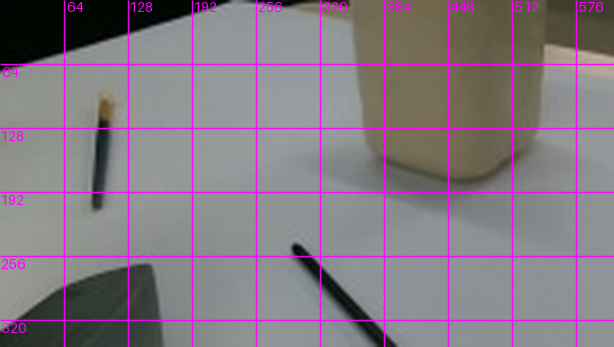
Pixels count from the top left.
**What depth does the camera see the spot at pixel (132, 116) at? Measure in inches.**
19.9 inches

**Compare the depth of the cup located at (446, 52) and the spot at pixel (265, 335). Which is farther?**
the cup located at (446, 52)

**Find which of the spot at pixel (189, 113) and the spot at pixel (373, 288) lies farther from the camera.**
the spot at pixel (189, 113)

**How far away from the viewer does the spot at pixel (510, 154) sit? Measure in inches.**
14.6 inches

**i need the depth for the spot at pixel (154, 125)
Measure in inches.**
19.1 inches

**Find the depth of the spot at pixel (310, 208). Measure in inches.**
14.2 inches

